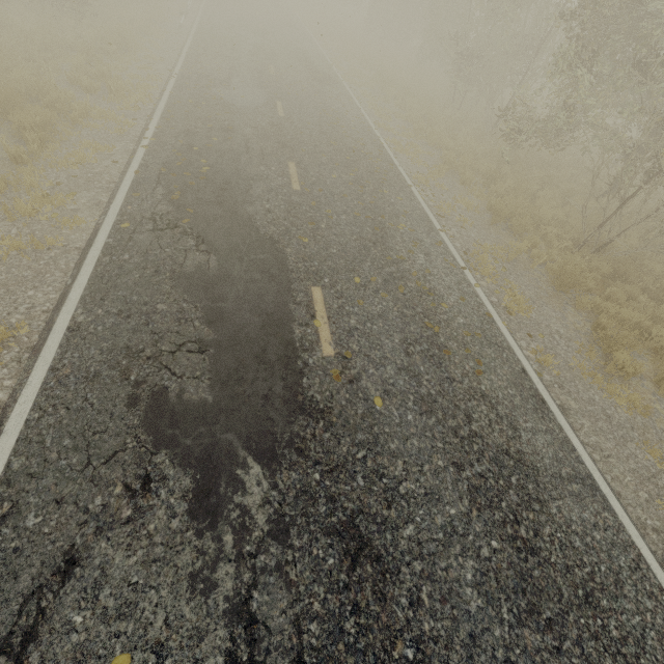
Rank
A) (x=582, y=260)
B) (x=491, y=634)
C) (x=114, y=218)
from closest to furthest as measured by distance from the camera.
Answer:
(x=491, y=634)
(x=114, y=218)
(x=582, y=260)

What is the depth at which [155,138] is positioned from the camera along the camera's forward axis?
8.52m

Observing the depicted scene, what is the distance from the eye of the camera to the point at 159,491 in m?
3.41

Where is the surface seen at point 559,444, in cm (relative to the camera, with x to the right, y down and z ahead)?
(336, 166, 490)

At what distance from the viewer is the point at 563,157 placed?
14.7 m

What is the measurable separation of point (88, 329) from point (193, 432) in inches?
86.7

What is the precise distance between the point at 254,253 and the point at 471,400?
4488mm

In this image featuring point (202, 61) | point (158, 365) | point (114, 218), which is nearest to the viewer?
point (158, 365)

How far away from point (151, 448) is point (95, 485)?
1.86 ft

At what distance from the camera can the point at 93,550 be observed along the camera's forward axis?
3.03 metres

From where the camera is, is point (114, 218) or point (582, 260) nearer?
point (114, 218)

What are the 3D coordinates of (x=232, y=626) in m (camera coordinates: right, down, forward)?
(-0.85, 2.53, 2.85)

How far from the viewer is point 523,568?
3.63m

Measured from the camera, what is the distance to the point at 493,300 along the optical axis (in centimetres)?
718

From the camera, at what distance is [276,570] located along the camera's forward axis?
316 cm

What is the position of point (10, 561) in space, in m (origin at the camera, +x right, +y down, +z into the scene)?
(-2.80, 2.00, 2.89)

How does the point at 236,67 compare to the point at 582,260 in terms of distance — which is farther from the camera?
the point at 236,67

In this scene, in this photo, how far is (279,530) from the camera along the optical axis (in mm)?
3375

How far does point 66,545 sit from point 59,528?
0.59 feet

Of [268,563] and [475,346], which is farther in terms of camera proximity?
[475,346]

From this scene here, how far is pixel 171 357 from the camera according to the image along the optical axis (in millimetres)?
4453

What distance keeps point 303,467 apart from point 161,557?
155 cm

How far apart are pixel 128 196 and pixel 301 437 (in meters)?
6.10
